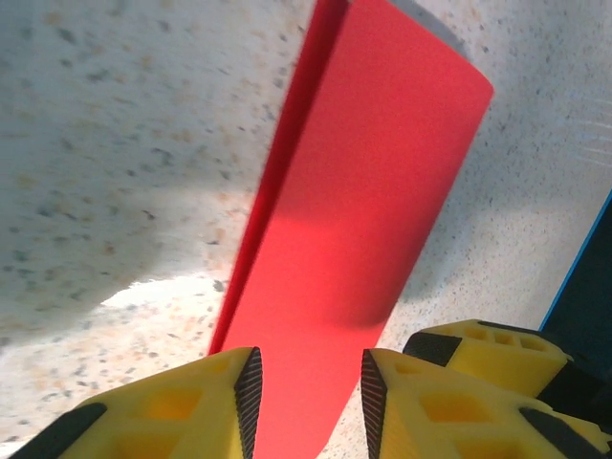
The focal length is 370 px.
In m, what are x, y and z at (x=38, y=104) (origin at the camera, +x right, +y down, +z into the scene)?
(-0.052, -0.024, 0.071)

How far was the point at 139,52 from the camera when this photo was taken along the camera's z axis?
7.8 cm

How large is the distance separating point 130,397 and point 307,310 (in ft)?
0.308

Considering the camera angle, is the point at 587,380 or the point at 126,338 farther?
the point at 587,380

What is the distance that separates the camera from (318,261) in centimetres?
14.5

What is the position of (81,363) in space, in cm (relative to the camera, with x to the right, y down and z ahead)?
(-6.0, 3.6, 9.8)

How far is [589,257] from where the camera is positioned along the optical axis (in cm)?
57.3

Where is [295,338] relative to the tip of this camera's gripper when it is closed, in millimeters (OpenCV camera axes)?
(-6, 11, 62)

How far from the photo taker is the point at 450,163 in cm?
17.8

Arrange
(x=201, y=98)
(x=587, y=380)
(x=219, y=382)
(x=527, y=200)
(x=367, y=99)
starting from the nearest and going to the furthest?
(x=219, y=382) < (x=201, y=98) < (x=367, y=99) < (x=587, y=380) < (x=527, y=200)

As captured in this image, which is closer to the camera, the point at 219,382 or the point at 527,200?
the point at 219,382

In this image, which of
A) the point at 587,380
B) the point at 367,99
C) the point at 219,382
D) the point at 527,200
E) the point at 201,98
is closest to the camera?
the point at 219,382

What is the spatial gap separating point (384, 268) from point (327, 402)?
80 mm

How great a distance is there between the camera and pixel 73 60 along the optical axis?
2.82 inches

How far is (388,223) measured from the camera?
16.4 cm

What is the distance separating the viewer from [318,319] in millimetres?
161

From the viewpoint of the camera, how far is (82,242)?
0.086 m

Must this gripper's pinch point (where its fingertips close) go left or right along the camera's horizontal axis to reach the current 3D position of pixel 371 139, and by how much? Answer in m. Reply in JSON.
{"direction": "right", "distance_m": 0.023}

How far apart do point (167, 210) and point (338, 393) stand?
0.494 ft

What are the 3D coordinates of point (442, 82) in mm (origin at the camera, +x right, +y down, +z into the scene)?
(54, -58, 146)

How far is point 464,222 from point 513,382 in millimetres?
94

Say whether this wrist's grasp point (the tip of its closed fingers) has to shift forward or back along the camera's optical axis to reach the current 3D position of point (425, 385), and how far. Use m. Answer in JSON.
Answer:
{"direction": "back", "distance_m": 0.024}

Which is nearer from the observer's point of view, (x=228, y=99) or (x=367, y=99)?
(x=228, y=99)

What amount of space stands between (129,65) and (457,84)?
127 mm

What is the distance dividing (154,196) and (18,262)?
32mm

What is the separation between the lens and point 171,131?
8.9cm

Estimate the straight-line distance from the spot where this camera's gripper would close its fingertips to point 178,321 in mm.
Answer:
46
